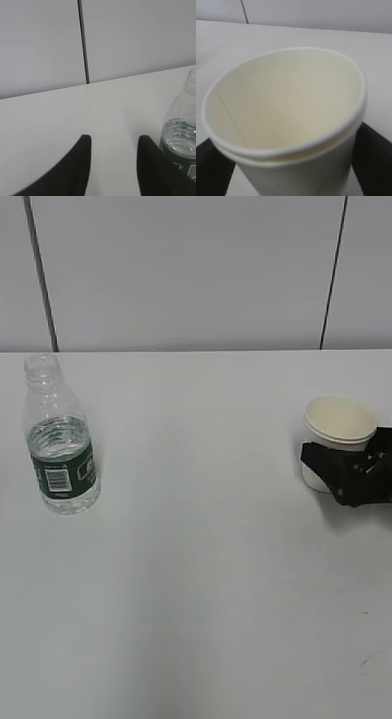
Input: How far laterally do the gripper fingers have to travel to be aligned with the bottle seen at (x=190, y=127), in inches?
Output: Looks like 3.3 inches to the right.
